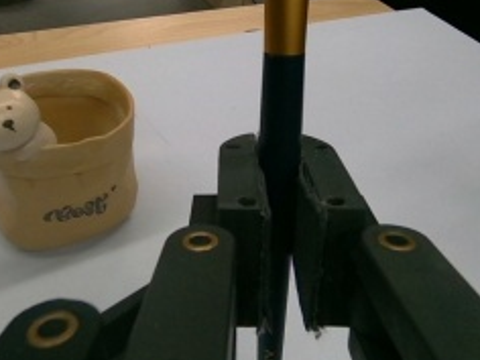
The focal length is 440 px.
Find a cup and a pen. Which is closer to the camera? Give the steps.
Cup: pixel (60, 167), depth ≈ 21.2 cm
Pen: pixel (287, 3), depth ≈ 8.0 cm
Compare the depths: 8.0 < 21.2
Answer: pen
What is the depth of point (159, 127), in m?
0.34
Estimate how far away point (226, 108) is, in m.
0.37
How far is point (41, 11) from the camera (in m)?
1.64
